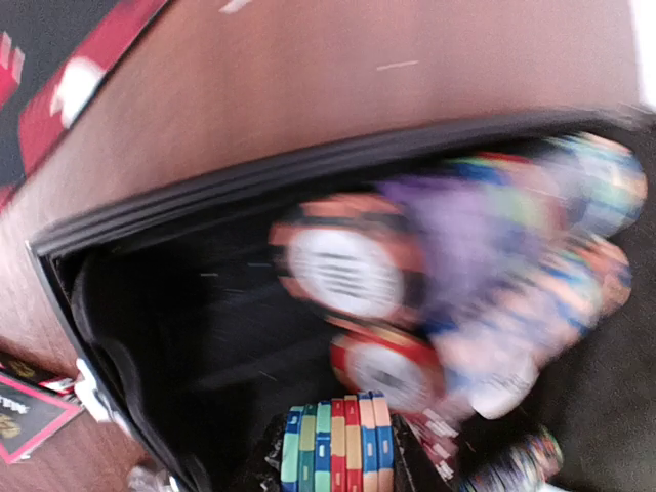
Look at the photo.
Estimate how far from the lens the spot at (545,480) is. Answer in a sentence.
From where the picture was taken, the spot at (545,480) is about 17.3cm away.

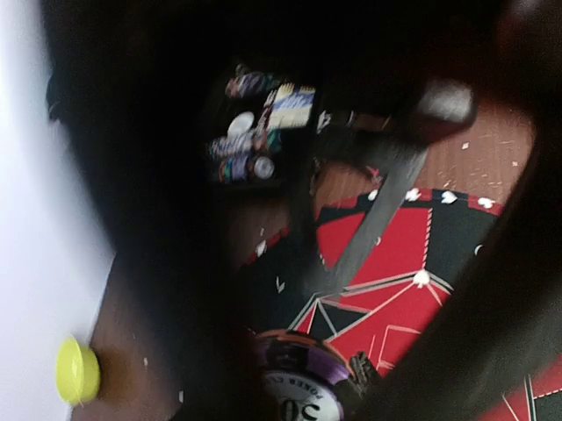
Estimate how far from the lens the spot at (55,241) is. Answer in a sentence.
From where the picture was taken, the spot at (55,241) is about 37.9cm away.

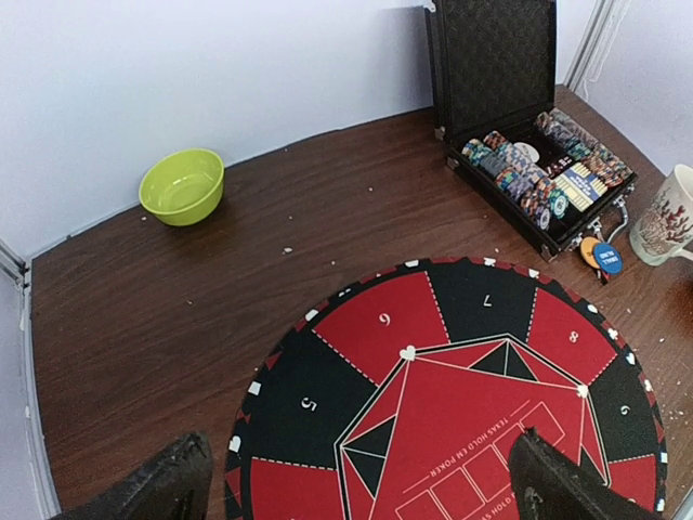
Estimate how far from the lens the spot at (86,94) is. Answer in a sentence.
From where the picture was taken, the spot at (86,94) is about 30.4cm away.

